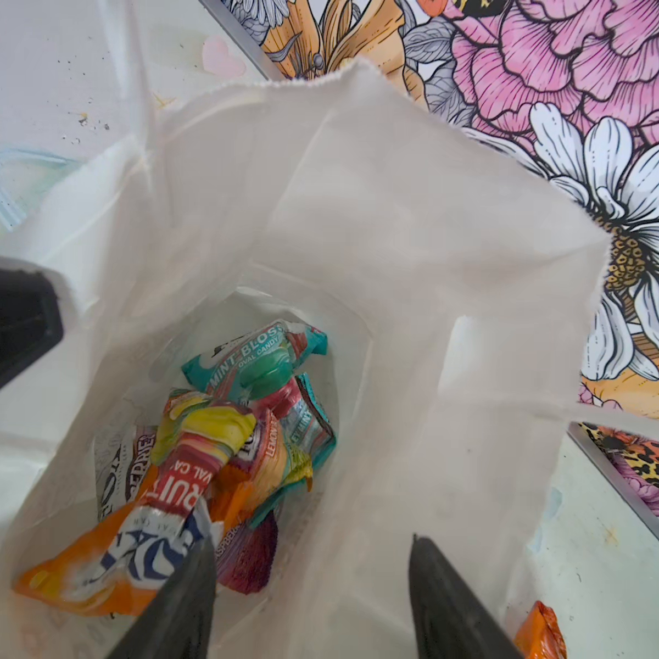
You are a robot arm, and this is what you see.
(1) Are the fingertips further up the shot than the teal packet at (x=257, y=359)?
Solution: No.
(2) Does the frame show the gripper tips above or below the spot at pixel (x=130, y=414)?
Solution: The gripper tips appear below the spot at pixel (x=130, y=414) in the frame.
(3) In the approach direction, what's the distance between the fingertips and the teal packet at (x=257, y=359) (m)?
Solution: 0.184 m more.
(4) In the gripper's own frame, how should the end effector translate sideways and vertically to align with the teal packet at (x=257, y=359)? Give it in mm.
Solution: Aligning the claw with the teal packet at (x=257, y=359) in the end effector's frame takes 39 mm to the left and 45 mm down.
